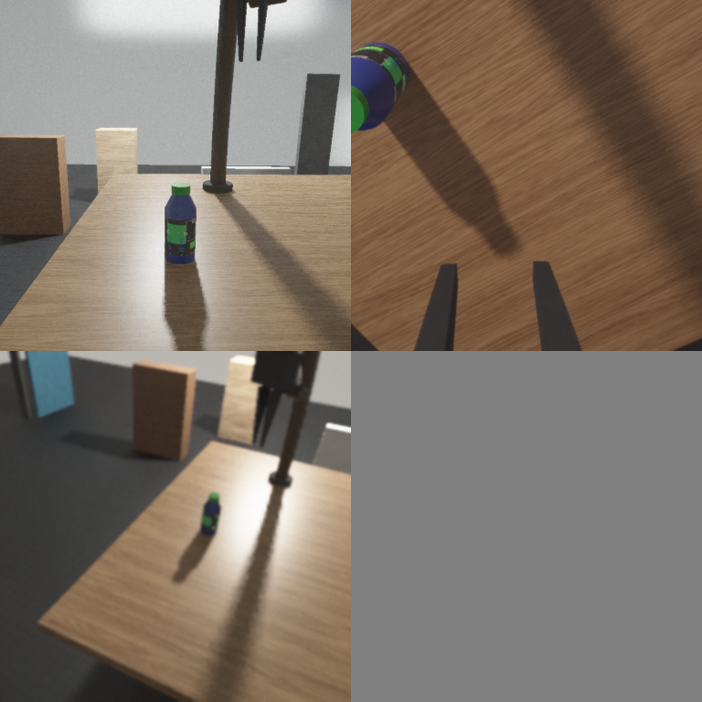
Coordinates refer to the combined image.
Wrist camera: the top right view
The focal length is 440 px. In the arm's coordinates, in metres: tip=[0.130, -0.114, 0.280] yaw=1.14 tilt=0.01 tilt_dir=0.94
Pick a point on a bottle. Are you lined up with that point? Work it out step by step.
Bottle: pixel (362, 88)
Spot straight below the gripper: (485, 59)
Error right in the picture: about -0.082 m
Error up in the picture: about 0.002 m
Picture right, in the arm's axes = (cos(yaw), sin(yaw)) = (cos(1.14), sin(1.14)) = (0.418, 0.909)
Picture up, in the arm's axes = (-sin(yaw), cos(yaw)) = (-0.909, 0.418)
Move = error right * picture right + error up * picture up = -0.082 * (0.418, 0.909) + 0.002 * (-0.909, 0.418) = (-0.036, -0.074) m
Target = tip + move = (0.130, -0.114) + (-0.036, -0.074) = (0.094, -0.188) m
Distance to move = sqrt((-0.036)^2 + (-0.074)^2) = 0.082 m
Lined up (within 0.02 m)? 0.082 >= 0.02, so no
